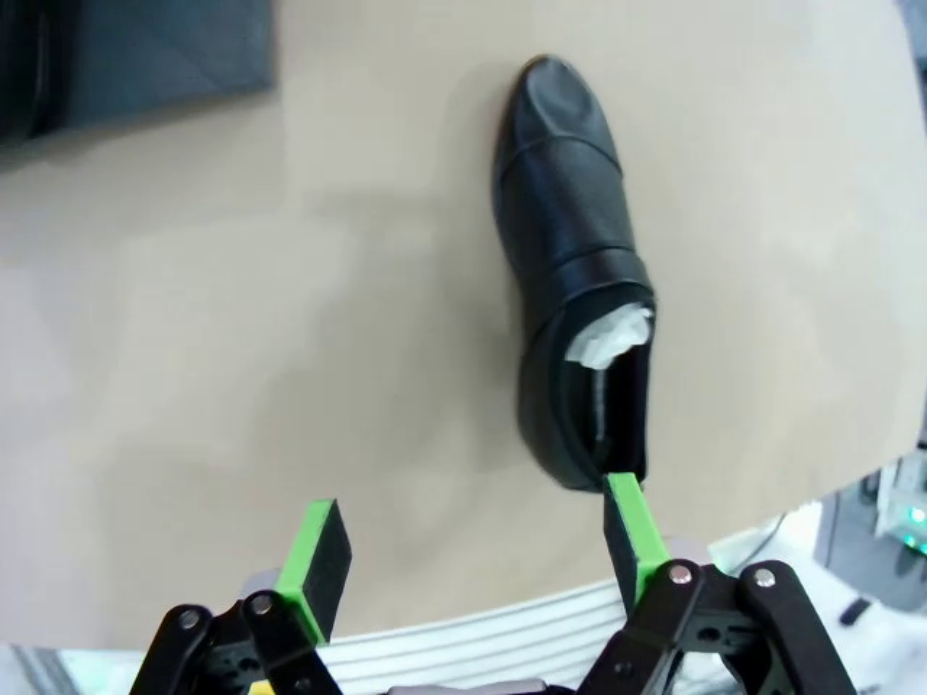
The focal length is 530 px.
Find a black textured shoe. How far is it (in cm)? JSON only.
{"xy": [558, 194], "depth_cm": 28.6}
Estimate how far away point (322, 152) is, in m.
0.303
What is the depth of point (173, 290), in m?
0.296
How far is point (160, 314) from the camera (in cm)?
29.6
